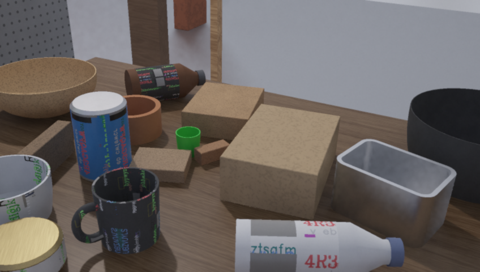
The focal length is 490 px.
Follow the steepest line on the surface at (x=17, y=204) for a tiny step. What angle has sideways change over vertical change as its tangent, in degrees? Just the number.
2
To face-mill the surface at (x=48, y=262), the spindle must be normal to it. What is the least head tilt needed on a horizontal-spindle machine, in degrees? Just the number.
0
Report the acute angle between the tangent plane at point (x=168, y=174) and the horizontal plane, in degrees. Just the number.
90
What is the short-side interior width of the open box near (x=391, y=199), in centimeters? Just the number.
8
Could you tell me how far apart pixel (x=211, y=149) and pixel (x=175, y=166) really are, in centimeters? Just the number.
7
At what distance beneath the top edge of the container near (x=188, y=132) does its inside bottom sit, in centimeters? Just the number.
3
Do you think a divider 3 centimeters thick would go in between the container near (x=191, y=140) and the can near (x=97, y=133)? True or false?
true
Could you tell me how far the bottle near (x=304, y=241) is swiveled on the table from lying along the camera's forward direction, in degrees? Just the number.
90
